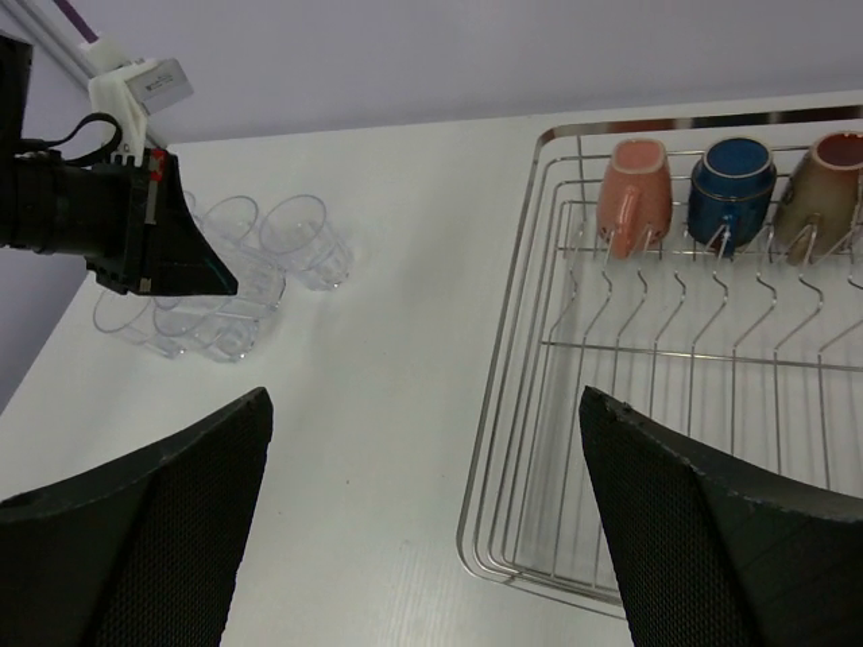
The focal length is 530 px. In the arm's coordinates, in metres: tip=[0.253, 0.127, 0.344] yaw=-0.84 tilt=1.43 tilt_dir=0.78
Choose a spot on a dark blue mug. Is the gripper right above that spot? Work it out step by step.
Dark blue mug: at (735, 171)
Going straight down, the gripper lands at: (552, 559)
Offset right in the image ~ 0.192 m
Offset up in the image ~ 0.264 m
Image right, in the arm's axes = (cos(yaw), sin(yaw)) = (cos(-0.84), sin(-0.84)) = (0.667, -0.745)
Image up, in the arm's axes = (-sin(yaw), cos(yaw)) = (0.745, 0.667)
Move = offset right * image right + offset up * image up = 0.192 * (0.667, -0.745) + 0.264 * (0.745, 0.667) = (0.325, 0.033) m
New position = tip + move = (0.253, 0.127) + (0.325, 0.033) = (0.578, 0.160) m
Length of the move = sqrt(0.325**2 + 0.033**2) = 0.327 m
Lined up (within 0.02 m)? 0.327 >= 0.02, so no
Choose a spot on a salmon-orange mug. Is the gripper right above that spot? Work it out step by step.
Salmon-orange mug: at (634, 209)
Going straight down, the gripper lands at: (552, 559)
Offset right in the image ~ 0.113 m
Offset up in the image ~ 0.259 m
Image right, in the arm's axes = (cos(yaw), sin(yaw)) = (cos(-0.84), sin(-0.84)) = (0.667, -0.745)
Image up, in the arm's axes = (-sin(yaw), cos(yaw)) = (0.745, 0.667)
Move = offset right * image right + offset up * image up = 0.113 * (0.667, -0.745) + 0.259 * (0.745, 0.667) = (0.268, 0.089) m
New position = tip + move = (0.253, 0.127) + (0.268, 0.089) = (0.521, 0.216) m
Length of the move = sqrt(0.268**2 + 0.089**2) = 0.282 m
Lined up (within 0.02 m)? 0.282 >= 0.02, so no
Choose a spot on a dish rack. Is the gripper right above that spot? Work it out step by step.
Dish rack: at (738, 351)
Going straight down, the gripper lands at: (552, 559)
Offset right in the image ~ 0.180 m
Offset up in the image ~ 0.157 m
Image right, in the arm's axes = (cos(yaw), sin(yaw)) = (cos(-0.84), sin(-0.84)) = (0.667, -0.745)
Image up, in the arm's axes = (-sin(yaw), cos(yaw)) = (0.745, 0.667)
Move = offset right * image right + offset up * image up = 0.180 * (0.667, -0.745) + 0.157 * (0.745, 0.667) = (0.237, -0.029) m
New position = tip + move = (0.253, 0.127) + (0.237, -0.029) = (0.490, 0.098) m
Length of the move = sqrt(0.237**2 + (-0.029)**2) = 0.239 m
Lined up (within 0.02 m)? 0.239 >= 0.02, so no
